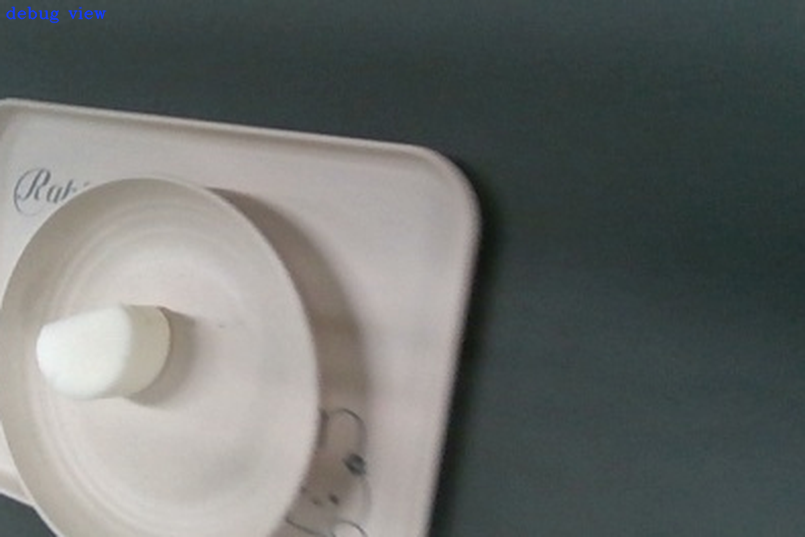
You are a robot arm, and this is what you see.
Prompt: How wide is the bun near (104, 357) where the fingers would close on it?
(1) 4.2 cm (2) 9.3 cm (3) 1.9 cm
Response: (1) 4.2 cm

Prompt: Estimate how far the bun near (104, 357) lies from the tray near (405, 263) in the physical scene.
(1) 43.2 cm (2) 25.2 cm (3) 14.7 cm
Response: (3) 14.7 cm

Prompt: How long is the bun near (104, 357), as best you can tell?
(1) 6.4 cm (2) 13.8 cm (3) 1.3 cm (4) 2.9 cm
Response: (1) 6.4 cm

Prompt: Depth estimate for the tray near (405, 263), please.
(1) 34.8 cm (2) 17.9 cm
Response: (1) 34.8 cm

